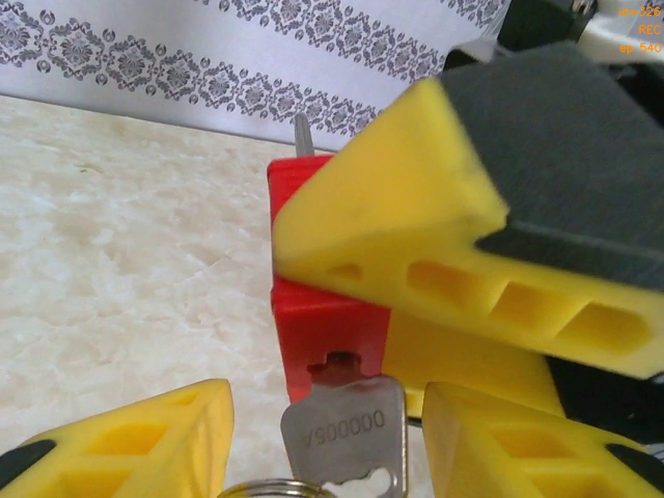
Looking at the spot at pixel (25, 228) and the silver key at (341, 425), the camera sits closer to the silver key at (341, 425).
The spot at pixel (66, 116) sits 19.2 in from the camera.
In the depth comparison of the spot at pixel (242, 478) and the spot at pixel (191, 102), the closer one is the spot at pixel (242, 478).
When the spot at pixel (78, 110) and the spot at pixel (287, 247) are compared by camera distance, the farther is the spot at pixel (78, 110).
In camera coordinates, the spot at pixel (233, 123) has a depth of 25.4 in.
